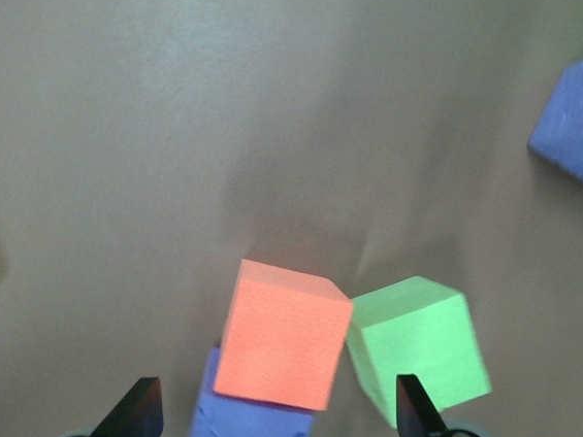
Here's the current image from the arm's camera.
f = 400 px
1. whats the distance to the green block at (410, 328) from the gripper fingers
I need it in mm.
82 millimeters
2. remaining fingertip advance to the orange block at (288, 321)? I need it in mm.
35 millimeters
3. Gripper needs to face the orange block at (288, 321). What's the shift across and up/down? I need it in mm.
3 millimeters to the right, then 13 millimeters up
